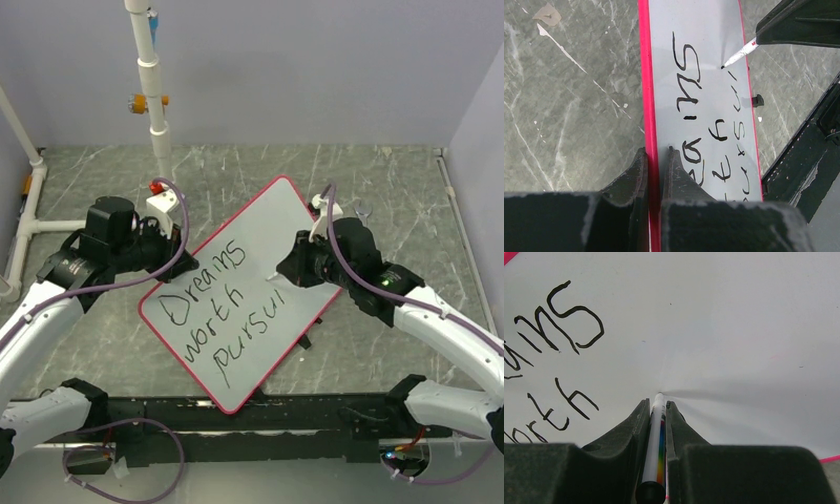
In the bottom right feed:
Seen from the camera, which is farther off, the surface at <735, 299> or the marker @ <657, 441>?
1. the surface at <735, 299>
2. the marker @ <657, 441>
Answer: 1
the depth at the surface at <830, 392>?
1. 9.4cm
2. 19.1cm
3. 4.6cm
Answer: 2
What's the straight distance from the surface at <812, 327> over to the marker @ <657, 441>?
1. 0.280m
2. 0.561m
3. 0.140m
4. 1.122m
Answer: 3
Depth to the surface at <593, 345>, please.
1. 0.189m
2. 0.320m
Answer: 1
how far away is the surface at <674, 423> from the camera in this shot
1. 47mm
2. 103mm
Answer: 2
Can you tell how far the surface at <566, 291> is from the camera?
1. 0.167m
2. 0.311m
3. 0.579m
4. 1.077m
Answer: 1
